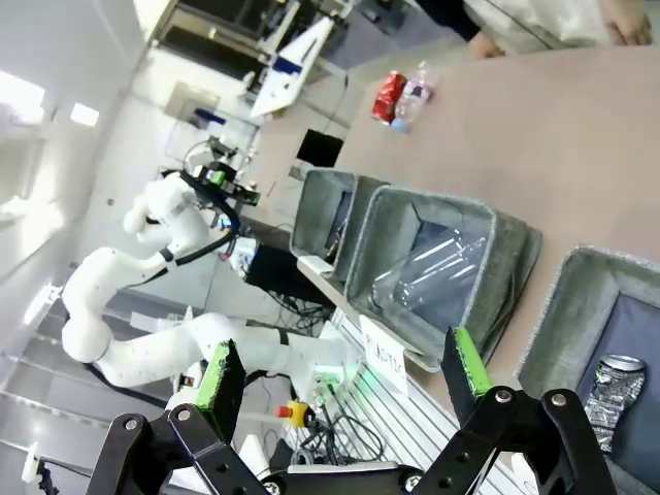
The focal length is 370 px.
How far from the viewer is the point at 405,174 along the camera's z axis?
0.768 metres

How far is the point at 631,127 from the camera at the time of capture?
1.134ft

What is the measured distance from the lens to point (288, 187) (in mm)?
2053

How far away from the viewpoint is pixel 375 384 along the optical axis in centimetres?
84.9

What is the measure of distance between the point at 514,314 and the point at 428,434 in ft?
1.146

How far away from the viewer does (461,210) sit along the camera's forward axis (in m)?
0.528

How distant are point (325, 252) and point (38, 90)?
2.979m

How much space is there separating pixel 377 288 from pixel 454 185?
233 mm

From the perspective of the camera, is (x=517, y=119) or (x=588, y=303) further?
(x=517, y=119)

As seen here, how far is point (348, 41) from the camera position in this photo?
3905mm

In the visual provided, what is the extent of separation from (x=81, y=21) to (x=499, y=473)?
12.821 ft

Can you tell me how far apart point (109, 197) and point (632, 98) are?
5.172 metres

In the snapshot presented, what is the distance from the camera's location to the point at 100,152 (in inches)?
158.41

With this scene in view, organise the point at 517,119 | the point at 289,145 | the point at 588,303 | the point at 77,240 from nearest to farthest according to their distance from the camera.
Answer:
the point at 588,303 < the point at 517,119 < the point at 289,145 < the point at 77,240

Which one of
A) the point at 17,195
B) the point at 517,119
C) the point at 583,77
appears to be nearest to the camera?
the point at 583,77

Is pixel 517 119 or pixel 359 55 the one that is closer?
pixel 517 119

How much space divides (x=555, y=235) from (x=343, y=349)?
0.680 metres

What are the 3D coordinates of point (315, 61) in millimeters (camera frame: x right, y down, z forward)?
(-78, -1013, 1794)

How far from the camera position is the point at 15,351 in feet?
9.148

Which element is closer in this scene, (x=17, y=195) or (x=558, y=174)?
(x=558, y=174)

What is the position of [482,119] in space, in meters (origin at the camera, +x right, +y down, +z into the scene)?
(0.271, -0.242, 0.604)

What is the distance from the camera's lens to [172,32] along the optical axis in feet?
13.907

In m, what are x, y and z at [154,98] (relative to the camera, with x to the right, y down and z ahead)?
(-2.344, -2.087, 4.353)
